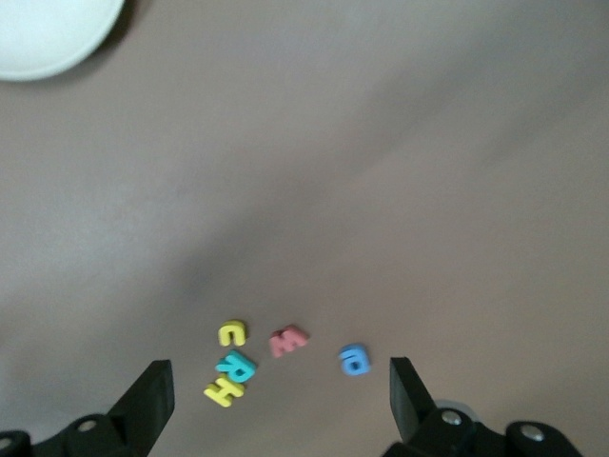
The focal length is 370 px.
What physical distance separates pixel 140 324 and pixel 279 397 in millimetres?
165

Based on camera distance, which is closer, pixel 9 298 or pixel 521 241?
pixel 521 241

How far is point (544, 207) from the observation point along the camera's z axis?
1.033ft

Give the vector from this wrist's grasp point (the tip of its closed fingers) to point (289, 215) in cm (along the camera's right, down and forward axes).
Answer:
(-0.4, -7.2, 15.6)

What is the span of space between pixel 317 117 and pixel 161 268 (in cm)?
19.5

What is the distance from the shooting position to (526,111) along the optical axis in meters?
0.286

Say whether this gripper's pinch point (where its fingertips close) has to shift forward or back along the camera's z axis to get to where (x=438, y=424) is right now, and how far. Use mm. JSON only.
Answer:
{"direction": "back", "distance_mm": 62}

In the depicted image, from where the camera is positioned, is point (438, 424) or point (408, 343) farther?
point (408, 343)

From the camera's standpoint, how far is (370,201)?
0.315m

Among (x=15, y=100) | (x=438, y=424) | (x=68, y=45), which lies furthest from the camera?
(x=15, y=100)

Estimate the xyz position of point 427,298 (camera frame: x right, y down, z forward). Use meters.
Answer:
(0.115, 0.065, 0.350)

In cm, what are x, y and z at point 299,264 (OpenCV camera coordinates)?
(-0.7, 3.1, 33.7)

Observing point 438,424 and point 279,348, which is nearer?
point 438,424

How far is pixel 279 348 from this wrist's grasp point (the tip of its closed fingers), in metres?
0.209

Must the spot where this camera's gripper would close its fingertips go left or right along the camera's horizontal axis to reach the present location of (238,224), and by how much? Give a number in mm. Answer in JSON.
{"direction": "left", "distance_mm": 49}

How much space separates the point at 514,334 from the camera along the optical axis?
0.365 metres

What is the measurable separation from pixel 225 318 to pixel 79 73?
0.241 metres

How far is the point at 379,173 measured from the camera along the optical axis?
0.306 meters

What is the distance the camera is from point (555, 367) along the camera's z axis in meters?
0.381

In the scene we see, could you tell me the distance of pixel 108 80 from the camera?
28.0 cm

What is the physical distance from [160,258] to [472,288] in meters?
0.291

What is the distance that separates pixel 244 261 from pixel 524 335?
287mm

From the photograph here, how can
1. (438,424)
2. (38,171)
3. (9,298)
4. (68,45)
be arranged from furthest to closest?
(9,298)
(38,171)
(68,45)
(438,424)

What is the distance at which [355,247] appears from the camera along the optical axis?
33.0 centimetres

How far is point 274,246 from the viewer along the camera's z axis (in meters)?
0.331

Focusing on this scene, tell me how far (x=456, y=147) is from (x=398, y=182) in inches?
2.10

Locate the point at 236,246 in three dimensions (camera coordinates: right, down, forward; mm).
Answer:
(-63, 14, 331)
